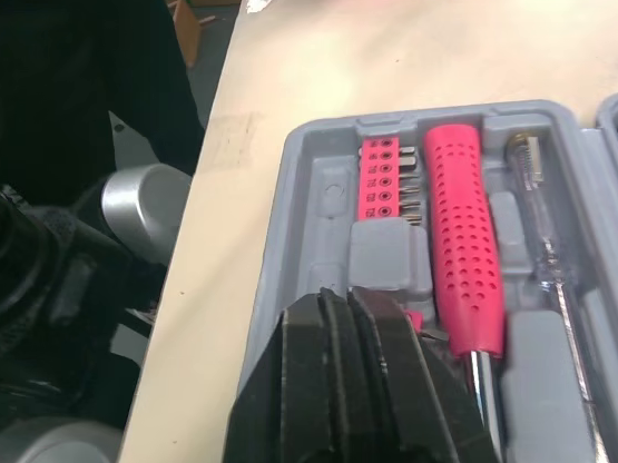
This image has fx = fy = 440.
Can you estimate how wide the pink screwdriver handle actually is? Use a full sentence. For the pink screwdriver handle, the width is 0.02 metres.
Guess how far the pink screwdriver handle is from the lens. Use a full sentence. The pink screwdriver handle is at a depth of 0.14 metres.
